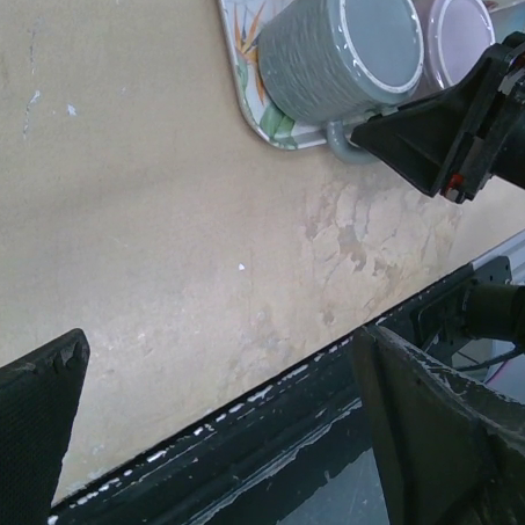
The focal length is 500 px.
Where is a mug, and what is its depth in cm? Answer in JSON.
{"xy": [340, 46], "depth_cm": 32.0}
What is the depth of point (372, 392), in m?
0.142
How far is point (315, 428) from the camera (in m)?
0.436
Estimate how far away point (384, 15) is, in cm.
34.5
